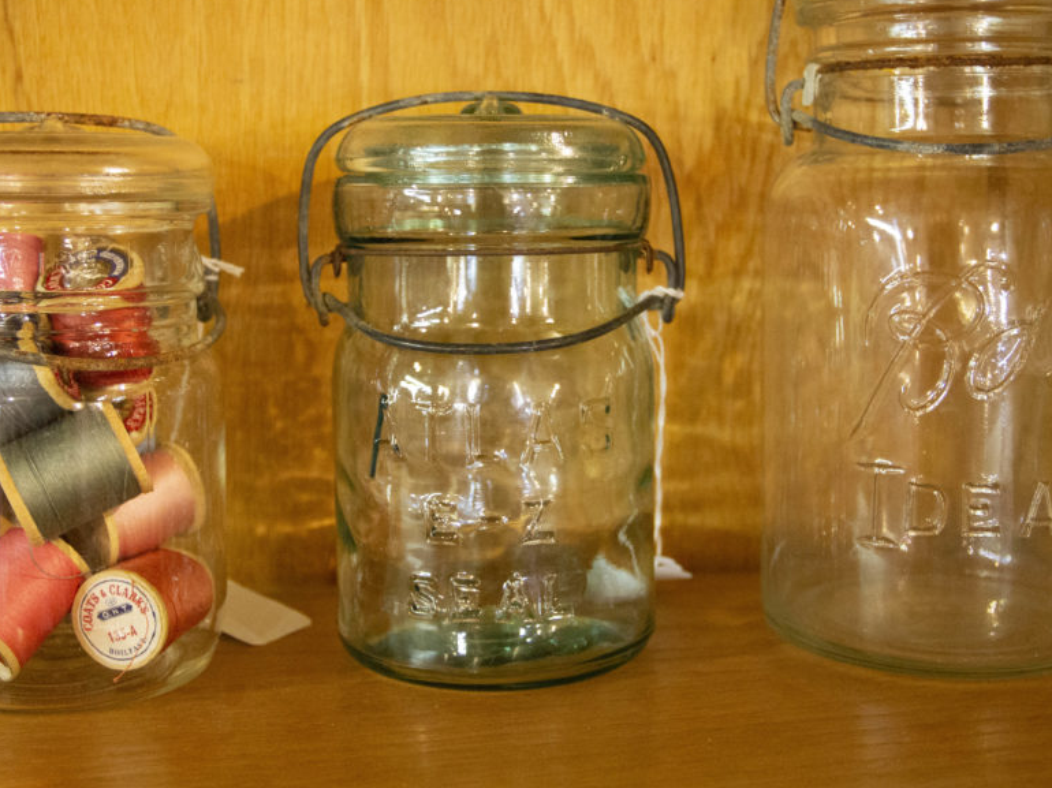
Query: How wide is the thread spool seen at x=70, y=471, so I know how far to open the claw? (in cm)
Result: It measures about 3 cm.
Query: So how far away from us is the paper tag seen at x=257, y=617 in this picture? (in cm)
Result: Close to 62 cm.
